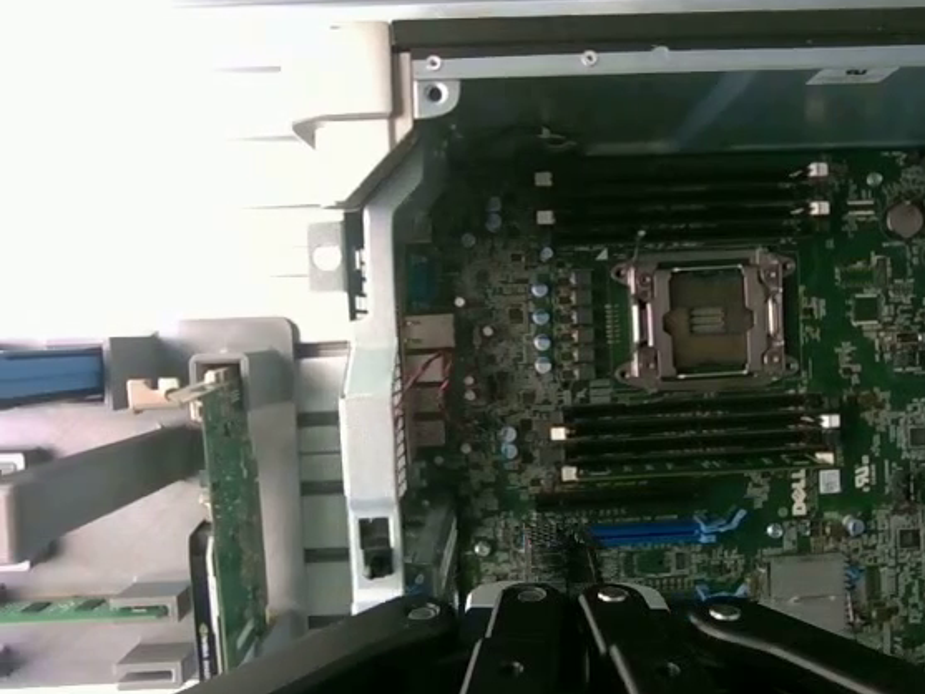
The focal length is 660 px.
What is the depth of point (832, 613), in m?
0.364
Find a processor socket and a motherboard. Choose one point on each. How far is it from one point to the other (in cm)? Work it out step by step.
Processor socket: at (706, 307), depth ≈ 36.0 cm
Motherboard: at (676, 362), depth ≈ 35.9 cm
Gap across the image ≈ 3.4 cm
Depth gap = 36.0 - 35.9 = 0.1 cm
Distance = √(gap across the image² + depth gap²) = √(3.4² + 0.1²) = 3.4 cm
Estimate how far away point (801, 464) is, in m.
0.359
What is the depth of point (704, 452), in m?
0.360
